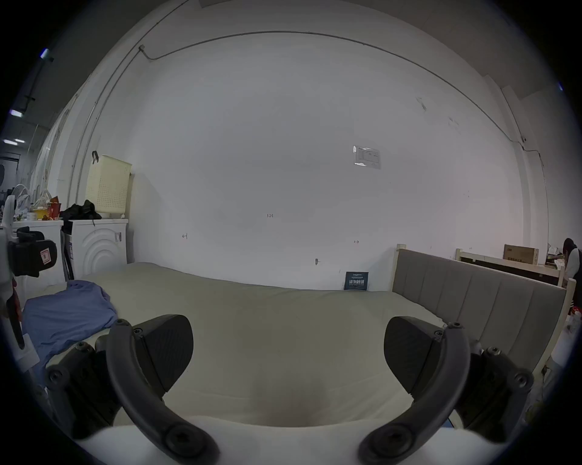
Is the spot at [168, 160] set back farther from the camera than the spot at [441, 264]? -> yes
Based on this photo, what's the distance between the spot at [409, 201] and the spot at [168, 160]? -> approx. 1969 mm
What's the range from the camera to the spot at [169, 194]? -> approx. 1117 mm
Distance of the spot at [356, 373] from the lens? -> approx. 364 mm
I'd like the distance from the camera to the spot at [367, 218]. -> approx. 1147 mm
